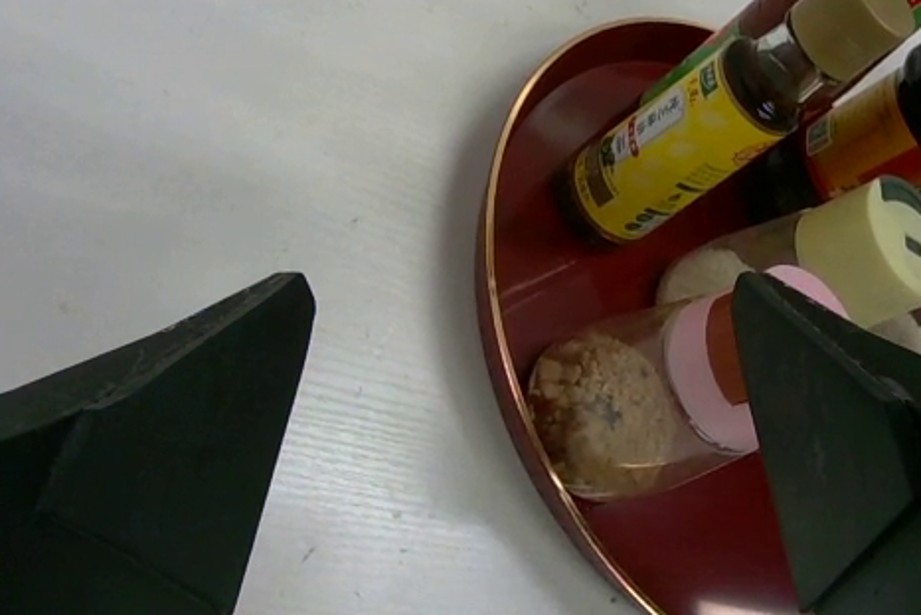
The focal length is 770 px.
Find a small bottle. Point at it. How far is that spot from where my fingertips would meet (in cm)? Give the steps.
Where the fingertips would meet: pixel (518, 291), depth ~ 14.9 cm
Small bottle: pixel (708, 125), depth ~ 26.2 cm
Forward = object depth - fingertip depth = 26.2 - 14.9 = 11.3 cm
Right of the fingertips ~ 6.1 cm
Down from the fingertips ~ -4.3 cm
Total distance = sqrt(forward**2 + right**2 + down**2) = sqrt(11.3**2 + 6.1**2 + (-4.3)**2) = 13.5 cm
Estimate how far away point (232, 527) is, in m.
0.112
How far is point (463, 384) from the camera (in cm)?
27.5
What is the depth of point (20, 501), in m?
0.068
